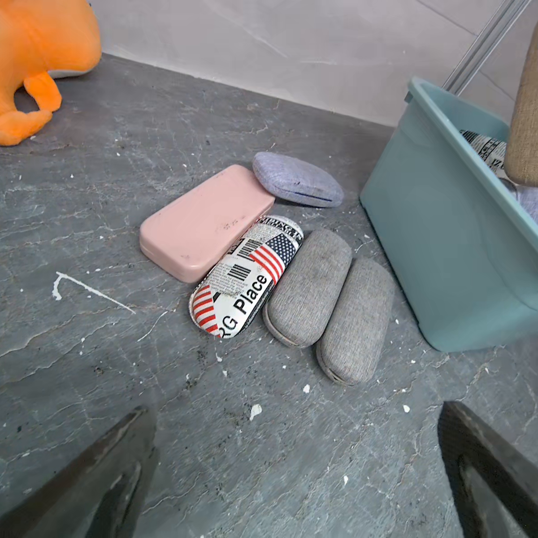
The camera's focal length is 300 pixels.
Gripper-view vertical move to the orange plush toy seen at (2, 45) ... Up.
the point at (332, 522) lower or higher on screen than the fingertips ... Lower.
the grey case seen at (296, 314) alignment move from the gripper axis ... 0.3 centimeters left, 8.3 centimeters down.
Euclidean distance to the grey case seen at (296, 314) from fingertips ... 18.5 centimeters.
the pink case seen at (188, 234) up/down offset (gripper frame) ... 2.4 centimeters down.
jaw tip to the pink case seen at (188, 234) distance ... 23.2 centimeters.
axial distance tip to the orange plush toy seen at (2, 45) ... 29.8 centimeters.
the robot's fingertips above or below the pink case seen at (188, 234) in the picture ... Below.
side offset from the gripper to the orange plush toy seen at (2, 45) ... 29.9 centimeters left.
